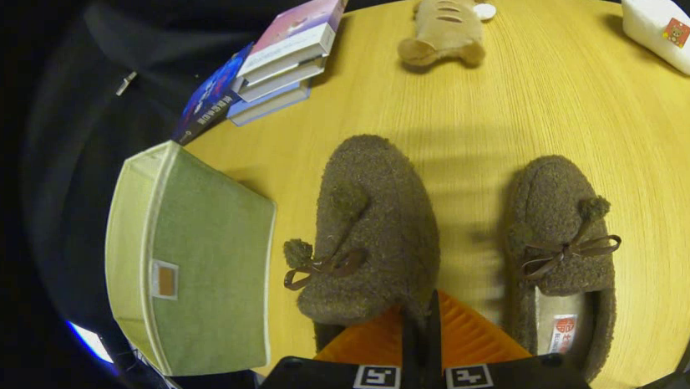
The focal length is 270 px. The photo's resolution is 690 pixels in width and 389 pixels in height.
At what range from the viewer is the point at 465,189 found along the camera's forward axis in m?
0.255

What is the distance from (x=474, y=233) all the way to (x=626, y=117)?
0.250 m

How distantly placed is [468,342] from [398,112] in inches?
12.34

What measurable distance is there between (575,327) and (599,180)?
6.73 inches

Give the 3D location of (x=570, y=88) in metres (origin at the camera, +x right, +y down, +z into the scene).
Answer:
(0.263, -0.153, 0.225)

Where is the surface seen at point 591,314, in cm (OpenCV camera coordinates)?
(15.7, 10.0, 11.2)

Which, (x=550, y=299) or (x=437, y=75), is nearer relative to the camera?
(x=550, y=299)

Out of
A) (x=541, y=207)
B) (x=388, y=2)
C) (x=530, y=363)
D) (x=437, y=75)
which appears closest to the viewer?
(x=530, y=363)

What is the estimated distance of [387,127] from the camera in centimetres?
33.3

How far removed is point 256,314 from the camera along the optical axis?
0.301m

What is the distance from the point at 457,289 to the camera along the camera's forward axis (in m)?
0.225

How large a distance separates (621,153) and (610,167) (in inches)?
1.14

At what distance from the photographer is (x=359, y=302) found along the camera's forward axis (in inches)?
4.61

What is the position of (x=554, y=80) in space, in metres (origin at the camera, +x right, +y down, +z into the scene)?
(0.249, -0.167, 0.240)

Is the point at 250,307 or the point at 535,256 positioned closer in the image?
the point at 535,256

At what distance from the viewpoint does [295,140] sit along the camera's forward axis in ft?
1.314

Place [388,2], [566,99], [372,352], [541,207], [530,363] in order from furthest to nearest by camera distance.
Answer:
[388,2], [566,99], [541,207], [372,352], [530,363]

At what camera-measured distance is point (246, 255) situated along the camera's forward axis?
30.8 centimetres

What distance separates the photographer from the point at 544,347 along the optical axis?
12.1 centimetres

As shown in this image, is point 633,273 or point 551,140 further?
point 551,140

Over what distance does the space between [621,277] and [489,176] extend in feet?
0.597

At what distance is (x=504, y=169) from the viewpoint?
241 millimetres

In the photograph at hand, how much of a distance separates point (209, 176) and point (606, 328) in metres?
0.370
